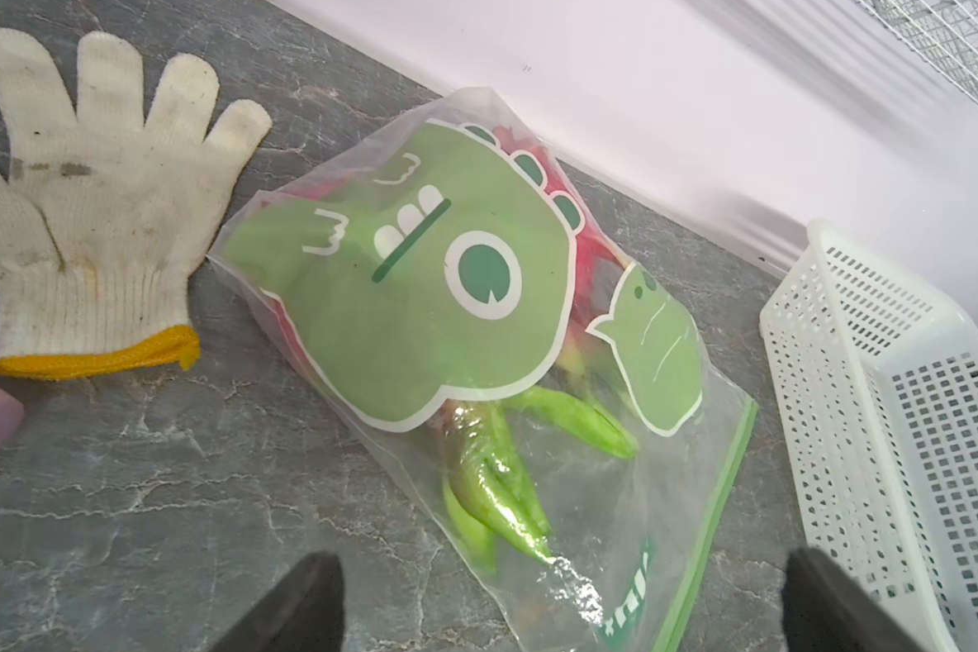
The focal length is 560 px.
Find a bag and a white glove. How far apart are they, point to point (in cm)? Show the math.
Bag: pixel (499, 350), depth ~ 27.6 cm
White glove: pixel (86, 237), depth ~ 27.6 cm
Gap across the image ~ 21.2 cm
Depth gap = 27.6 - 27.6 = 0.0 cm
Straight-line distance = sqrt(gap across the image**2 + depth gap**2) = sqrt(21.2**2 + 0.0**2) = 21.2 cm
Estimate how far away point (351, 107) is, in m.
0.430
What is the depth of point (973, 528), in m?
0.520
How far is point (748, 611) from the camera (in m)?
0.385
